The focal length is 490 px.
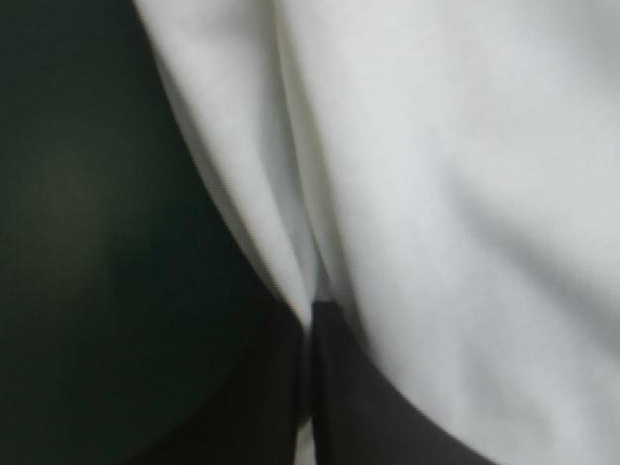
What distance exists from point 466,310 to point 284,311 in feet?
0.149

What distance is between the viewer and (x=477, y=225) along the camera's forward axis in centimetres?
11.4

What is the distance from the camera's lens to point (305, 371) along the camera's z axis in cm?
11.1

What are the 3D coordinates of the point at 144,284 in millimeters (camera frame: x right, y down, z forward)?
(-39, 12, 118)

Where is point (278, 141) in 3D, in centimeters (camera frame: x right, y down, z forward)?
(-0.7, -2.0, 10.7)

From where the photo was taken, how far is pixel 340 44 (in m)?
0.098

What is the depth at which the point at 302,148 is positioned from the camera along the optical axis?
107 millimetres

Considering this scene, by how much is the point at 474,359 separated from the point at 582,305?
0.095ft

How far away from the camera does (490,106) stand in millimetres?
107

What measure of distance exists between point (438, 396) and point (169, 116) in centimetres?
9.3

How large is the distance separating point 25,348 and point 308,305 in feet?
0.233

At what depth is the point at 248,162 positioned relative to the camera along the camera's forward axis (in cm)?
10.6

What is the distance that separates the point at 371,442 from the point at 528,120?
0.079 m

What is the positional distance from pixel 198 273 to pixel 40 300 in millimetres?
38

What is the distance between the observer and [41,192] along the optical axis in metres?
0.110

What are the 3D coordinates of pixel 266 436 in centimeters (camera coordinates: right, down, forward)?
(-0.6, 2.7, 6.6)

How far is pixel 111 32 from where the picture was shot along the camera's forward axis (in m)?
0.099

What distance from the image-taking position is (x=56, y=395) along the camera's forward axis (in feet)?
0.416
